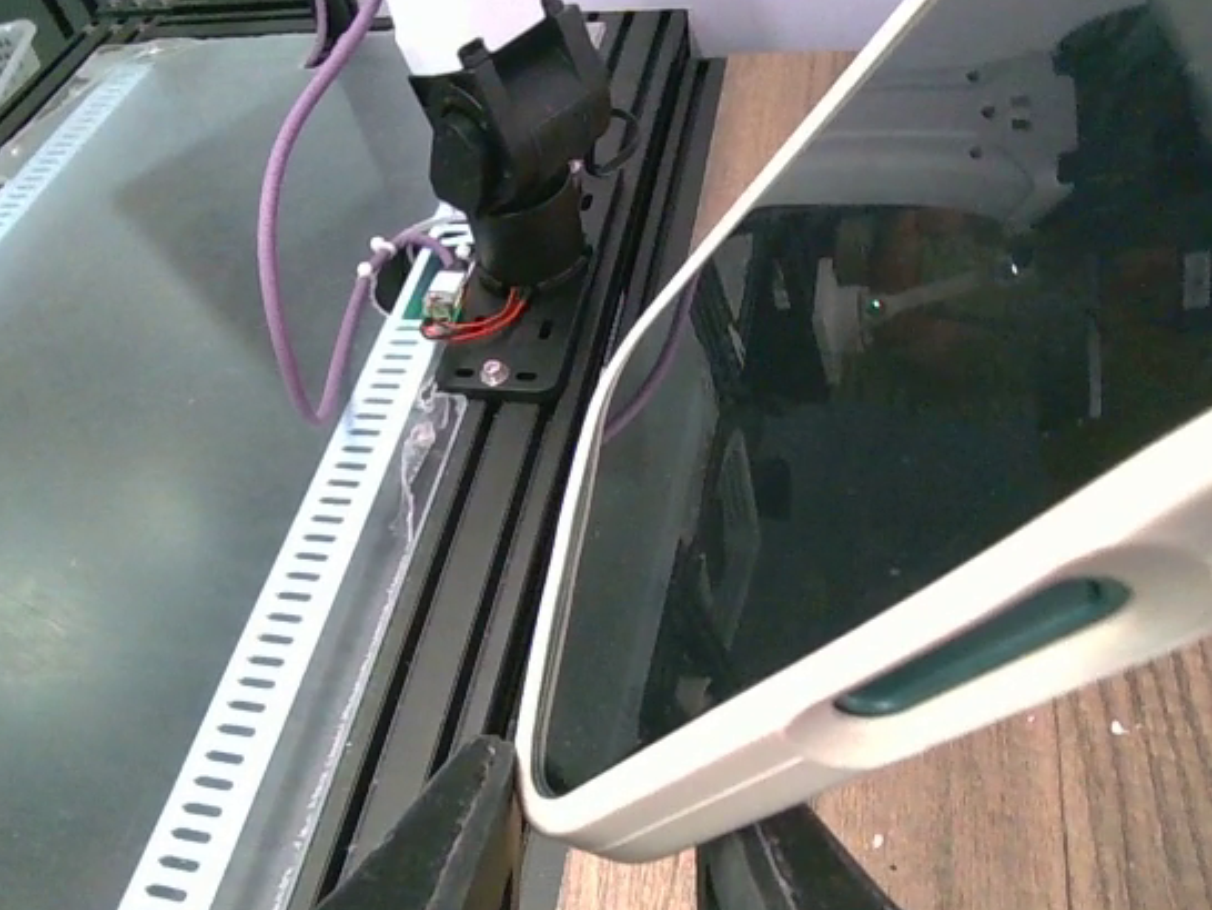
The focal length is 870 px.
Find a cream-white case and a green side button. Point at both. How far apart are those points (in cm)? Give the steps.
Cream-white case: pixel (778, 733), depth ≈ 5.6 cm
Green side button: pixel (977, 644), depth ≈ 4.9 cm
Difference across the image ≈ 1.2 cm
Depth difference = 5.6 − 4.9 = 0.7 cm
Straight-line distance = √(difference across the image² + depth difference²) = √(1.2² + 0.7²) = 1.4 cm
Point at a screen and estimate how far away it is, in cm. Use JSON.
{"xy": [955, 411], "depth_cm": 5.8}
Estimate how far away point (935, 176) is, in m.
0.08
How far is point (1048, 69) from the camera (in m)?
0.07
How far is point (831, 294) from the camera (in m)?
0.08
